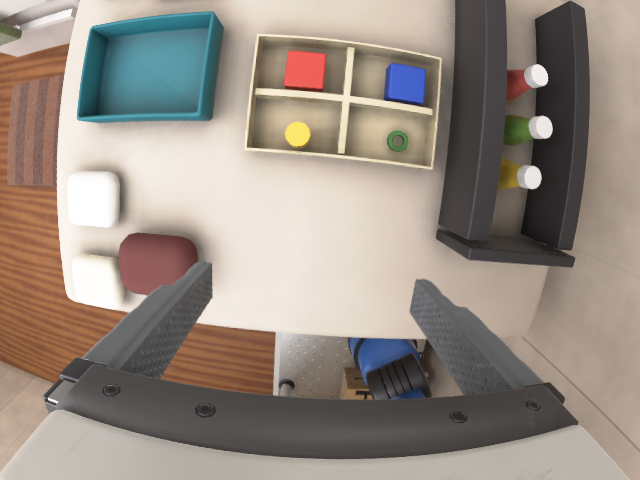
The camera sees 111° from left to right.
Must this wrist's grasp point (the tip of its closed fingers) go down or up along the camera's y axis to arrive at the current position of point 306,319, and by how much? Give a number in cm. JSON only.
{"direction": "down", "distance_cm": 7.8}

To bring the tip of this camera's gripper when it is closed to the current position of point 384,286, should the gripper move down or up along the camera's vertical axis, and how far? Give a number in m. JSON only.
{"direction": "down", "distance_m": 0.032}

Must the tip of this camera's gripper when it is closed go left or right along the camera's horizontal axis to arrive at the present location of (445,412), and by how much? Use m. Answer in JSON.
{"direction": "right", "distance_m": 0.034}

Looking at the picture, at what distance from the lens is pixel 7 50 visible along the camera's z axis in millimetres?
842

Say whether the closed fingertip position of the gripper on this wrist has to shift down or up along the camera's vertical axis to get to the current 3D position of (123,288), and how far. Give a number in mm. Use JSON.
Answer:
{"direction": "down", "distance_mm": 38}

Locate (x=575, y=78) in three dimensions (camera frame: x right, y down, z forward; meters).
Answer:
(0.319, -0.202, 0.293)

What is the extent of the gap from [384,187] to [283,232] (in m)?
0.139

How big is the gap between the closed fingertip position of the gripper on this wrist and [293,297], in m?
0.239

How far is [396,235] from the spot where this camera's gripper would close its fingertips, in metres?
0.243

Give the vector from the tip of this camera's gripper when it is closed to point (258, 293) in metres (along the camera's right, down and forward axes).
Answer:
(-0.078, 0.041, 0.229)

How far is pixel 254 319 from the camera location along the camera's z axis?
44.4cm

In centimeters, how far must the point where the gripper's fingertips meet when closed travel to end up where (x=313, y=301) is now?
24.0

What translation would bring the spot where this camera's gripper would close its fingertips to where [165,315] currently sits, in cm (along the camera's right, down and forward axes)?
(-6.0, 0.0, -8.1)

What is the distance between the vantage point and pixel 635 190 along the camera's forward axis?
0.384 meters

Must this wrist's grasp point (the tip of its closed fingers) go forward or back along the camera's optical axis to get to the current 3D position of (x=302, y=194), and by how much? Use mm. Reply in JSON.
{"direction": "forward", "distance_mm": 201}

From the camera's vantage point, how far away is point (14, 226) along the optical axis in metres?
1.221

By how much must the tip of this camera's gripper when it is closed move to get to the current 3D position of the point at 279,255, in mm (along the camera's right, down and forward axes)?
(-48, -11, 218)

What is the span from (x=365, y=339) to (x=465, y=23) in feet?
2.686

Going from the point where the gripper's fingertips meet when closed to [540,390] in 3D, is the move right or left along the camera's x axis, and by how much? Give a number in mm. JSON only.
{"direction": "right", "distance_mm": 68}

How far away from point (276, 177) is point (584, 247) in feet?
1.971
